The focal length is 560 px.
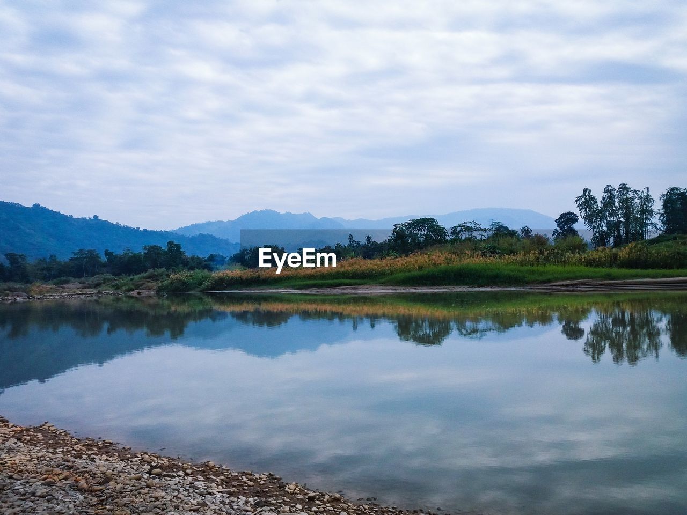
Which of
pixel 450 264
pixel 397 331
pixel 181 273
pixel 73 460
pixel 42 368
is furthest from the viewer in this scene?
pixel 181 273

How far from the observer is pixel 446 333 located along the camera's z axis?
11461 mm

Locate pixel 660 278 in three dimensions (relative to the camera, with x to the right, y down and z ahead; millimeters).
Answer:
(11731, 765, 20578)

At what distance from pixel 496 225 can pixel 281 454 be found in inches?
1633

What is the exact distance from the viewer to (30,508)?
3855mm

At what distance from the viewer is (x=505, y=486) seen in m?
4.09

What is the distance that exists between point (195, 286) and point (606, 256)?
24.1 meters

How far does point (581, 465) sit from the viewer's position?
14.3ft

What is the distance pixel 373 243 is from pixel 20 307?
23.9 m

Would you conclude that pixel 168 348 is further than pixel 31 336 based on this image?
No

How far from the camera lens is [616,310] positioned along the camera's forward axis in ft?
44.1

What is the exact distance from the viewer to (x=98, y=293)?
39.4m

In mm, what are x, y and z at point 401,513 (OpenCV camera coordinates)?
(389, 1723, 3746)

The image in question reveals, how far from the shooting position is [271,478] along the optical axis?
14.5 feet

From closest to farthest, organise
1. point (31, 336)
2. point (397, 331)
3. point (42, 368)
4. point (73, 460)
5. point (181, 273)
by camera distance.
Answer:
point (73, 460)
point (42, 368)
point (397, 331)
point (31, 336)
point (181, 273)

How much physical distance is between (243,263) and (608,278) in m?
30.9

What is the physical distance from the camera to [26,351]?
12055 mm

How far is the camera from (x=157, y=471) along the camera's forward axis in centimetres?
452

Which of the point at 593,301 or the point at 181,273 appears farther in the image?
the point at 181,273

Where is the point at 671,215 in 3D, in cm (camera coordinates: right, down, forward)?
(2249, -289, 3809)

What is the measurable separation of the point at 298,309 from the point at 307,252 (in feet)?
67.7

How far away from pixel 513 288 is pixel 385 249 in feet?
55.3
